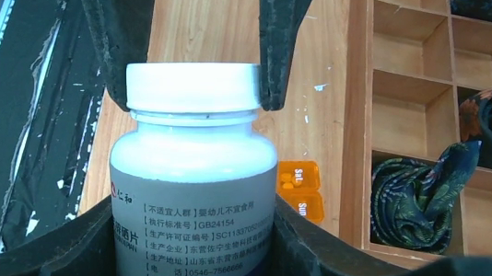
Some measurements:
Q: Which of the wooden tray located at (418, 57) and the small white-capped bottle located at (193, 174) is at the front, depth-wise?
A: the small white-capped bottle
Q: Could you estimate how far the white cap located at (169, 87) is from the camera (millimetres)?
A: about 87 millimetres
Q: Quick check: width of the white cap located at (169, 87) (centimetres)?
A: about 1.2 centimetres
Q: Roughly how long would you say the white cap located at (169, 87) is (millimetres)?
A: about 35 millimetres
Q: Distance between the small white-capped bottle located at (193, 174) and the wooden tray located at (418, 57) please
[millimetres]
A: about 415 millimetres
